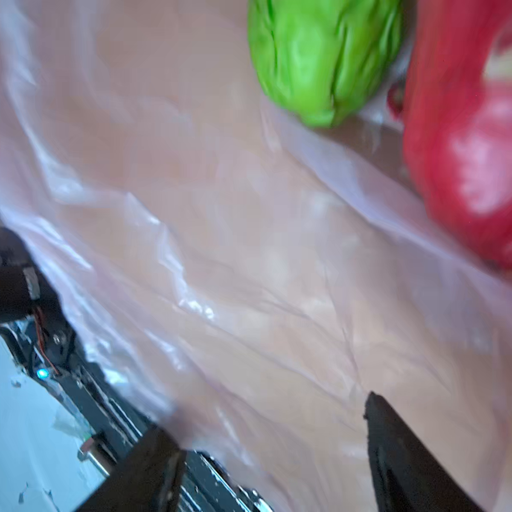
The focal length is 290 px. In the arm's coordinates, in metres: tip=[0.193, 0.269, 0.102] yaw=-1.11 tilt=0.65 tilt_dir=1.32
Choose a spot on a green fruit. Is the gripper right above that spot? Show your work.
Green fruit: pixel (323, 45)
Spot straight below the gripper: (349, 329)
Gap right in the picture ≈ 0.004 m
Gap up in the picture ≈ 0.123 m
Picture right, in the arm's axes = (cos(yaw), sin(yaw)) = (cos(-1.11), sin(-1.11)) = (0.445, -0.896)
Picture up, in the arm's axes = (-sin(yaw), cos(yaw)) = (0.896, 0.445)
Move = gap right × picture right + gap up × picture up = 0.004 × (0.445, -0.896) + 0.123 × (0.896, 0.445) = (0.112, 0.051) m
Target = tip + move = (0.193, 0.269) + (0.112, 0.051) = (0.305, 0.320) m
Distance to move = √(0.112² + 0.051²) = 0.123 m
Lined up (within 0.02 m)? 0.123 ≥ 0.02, so no
